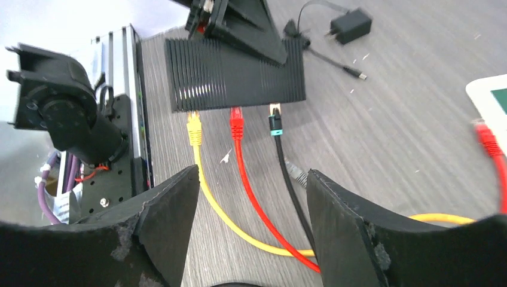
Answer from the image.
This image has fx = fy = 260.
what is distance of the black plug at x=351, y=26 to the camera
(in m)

0.369 m.

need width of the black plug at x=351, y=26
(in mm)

Something like 39 mm.

